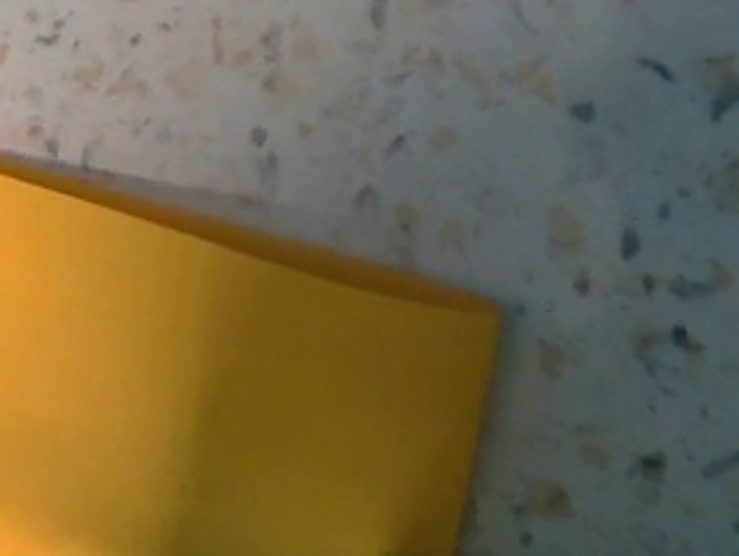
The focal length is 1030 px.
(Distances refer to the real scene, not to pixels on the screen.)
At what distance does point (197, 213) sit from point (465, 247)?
0.084ft

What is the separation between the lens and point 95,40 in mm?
98

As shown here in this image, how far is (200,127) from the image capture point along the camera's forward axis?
9.6 cm

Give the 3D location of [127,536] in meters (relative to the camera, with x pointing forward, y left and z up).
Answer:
(0.104, 0.025, -0.027)

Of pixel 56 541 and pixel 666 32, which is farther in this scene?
pixel 56 541

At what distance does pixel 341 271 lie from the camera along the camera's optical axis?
94mm

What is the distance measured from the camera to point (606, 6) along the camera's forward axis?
85 mm

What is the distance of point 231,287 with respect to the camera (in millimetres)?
97

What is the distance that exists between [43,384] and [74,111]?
29 millimetres

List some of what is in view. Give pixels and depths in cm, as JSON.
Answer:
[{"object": "flat paper", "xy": [82, 357], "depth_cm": 10.3}]

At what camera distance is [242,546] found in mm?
100

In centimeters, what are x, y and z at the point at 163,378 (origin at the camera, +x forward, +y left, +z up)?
(10.0, 2.0, -1.0)

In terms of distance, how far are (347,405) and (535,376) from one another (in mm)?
17

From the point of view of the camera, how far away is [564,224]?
0.088 metres

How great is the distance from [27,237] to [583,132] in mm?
55

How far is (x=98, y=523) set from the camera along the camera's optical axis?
105mm
